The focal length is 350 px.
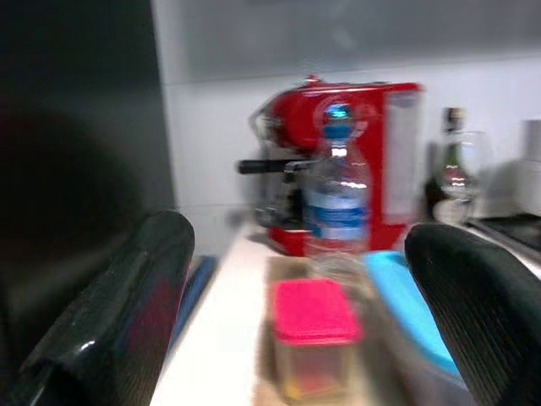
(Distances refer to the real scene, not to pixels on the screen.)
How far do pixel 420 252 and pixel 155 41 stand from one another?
0.759 meters

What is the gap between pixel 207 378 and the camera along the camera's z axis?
26.9 centimetres

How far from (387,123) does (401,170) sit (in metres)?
0.075

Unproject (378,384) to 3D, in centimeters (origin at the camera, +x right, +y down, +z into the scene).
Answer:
(7.8, 13.1, 24.9)

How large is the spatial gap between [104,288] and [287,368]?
0.670ft

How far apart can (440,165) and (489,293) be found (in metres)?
0.642

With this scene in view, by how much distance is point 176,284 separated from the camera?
0.080 m

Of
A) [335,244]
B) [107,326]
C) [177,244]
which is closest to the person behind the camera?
[107,326]

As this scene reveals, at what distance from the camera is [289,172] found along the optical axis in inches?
22.15

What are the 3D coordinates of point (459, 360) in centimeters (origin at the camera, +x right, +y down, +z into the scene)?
(4.2, 3.5, 7.6)

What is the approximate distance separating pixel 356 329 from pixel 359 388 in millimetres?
51

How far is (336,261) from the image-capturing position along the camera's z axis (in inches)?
13.65

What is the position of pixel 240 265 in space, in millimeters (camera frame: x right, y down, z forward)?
(-45, 90, 506)

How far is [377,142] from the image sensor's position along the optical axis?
0.512 metres

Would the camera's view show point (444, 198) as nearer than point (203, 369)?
No

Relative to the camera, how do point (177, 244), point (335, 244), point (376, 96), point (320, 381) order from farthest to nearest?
point (376, 96) → point (335, 244) → point (320, 381) → point (177, 244)

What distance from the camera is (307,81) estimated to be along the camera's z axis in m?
0.586

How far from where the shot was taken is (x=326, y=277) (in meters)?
0.351

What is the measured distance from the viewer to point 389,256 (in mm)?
319

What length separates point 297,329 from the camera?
23.4 centimetres

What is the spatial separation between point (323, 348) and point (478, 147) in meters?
0.628

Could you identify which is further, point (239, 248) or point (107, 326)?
point (239, 248)
